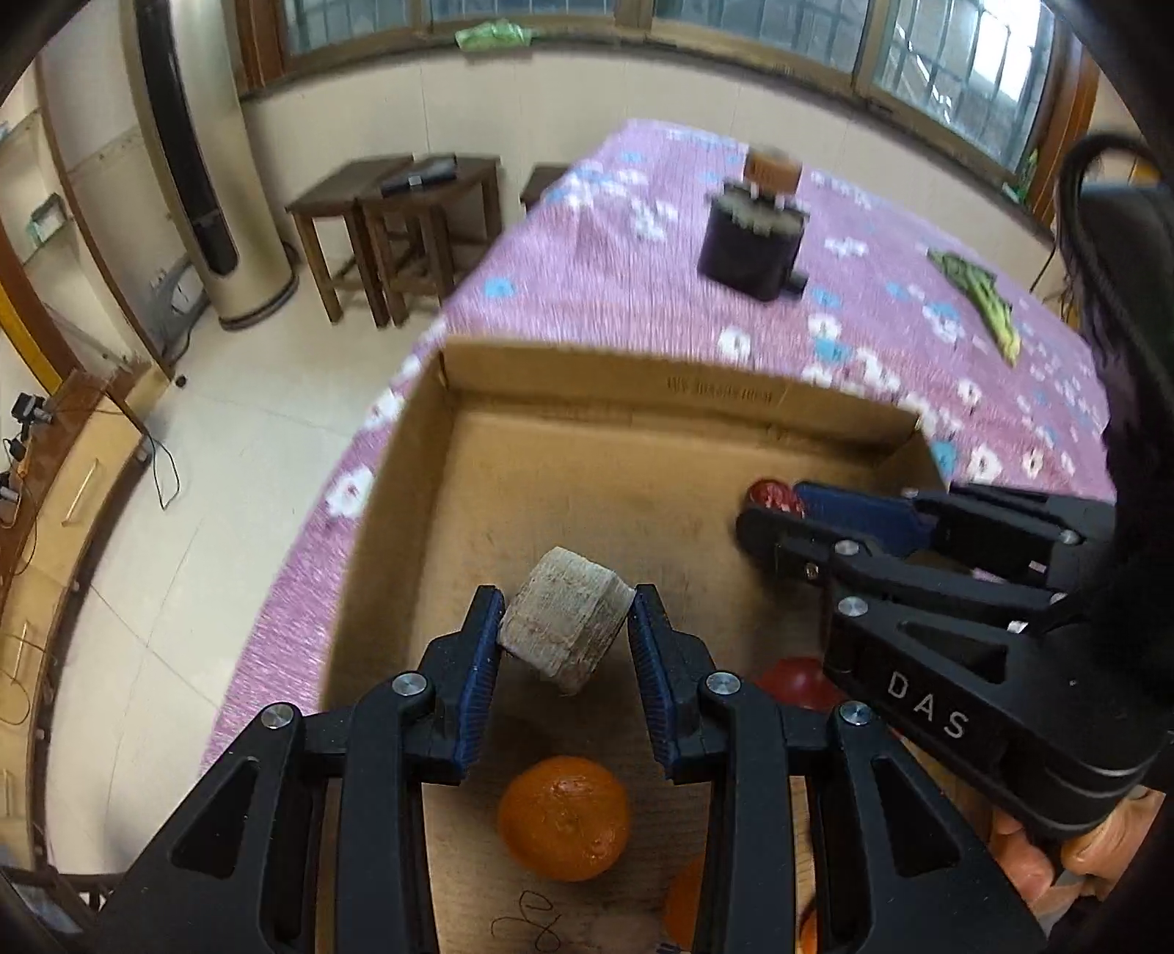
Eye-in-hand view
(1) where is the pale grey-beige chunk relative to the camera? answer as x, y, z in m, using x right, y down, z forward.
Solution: 0.000, 0.034, 0.099
